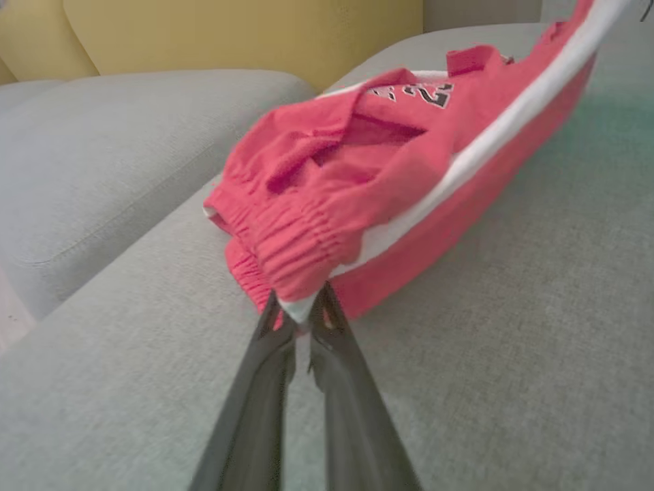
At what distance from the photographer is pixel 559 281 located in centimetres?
15.3

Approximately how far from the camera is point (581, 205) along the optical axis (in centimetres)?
18.4

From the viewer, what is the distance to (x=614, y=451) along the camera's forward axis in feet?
0.354

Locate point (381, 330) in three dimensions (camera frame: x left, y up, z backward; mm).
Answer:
(-25, -38, -150)

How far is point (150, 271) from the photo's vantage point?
0.740 feet

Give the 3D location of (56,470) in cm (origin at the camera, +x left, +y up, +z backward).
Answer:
(12.1, -10.1, -13.2)

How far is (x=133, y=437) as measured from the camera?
5.36 inches

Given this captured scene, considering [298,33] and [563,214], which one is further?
[298,33]

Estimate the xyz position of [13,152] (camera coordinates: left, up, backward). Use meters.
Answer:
(0.584, 0.176, -0.570)

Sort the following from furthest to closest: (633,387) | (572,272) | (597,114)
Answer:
(597,114), (572,272), (633,387)

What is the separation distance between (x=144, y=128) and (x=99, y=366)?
17.10 inches

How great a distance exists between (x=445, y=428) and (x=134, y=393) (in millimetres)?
141

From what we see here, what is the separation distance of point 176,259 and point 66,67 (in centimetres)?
154.8

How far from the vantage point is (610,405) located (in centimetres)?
11.7

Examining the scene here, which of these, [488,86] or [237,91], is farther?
[237,91]

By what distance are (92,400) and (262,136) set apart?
0.181m

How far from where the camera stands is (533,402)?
12.1 centimetres

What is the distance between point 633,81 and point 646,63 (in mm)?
46

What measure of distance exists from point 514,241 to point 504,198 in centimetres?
3.4

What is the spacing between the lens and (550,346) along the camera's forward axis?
0.439ft

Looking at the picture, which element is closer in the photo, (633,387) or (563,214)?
(633,387)

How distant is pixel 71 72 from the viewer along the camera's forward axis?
49.02 inches

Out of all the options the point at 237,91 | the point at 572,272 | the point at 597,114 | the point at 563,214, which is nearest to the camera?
the point at 572,272
